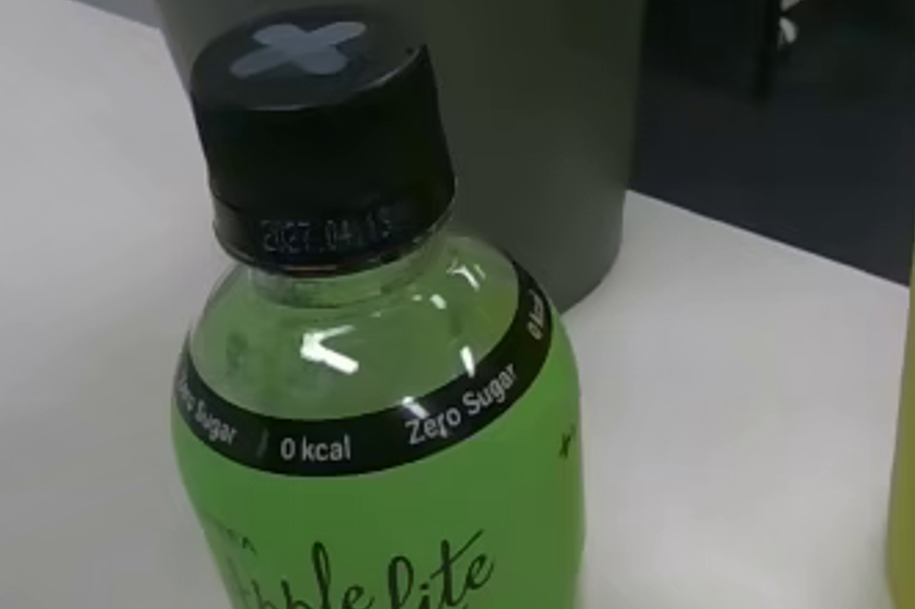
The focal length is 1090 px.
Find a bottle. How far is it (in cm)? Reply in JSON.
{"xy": [384, 533], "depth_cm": 14.4}
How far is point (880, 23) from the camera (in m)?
2.16
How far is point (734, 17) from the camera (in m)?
2.25
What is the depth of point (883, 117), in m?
1.89
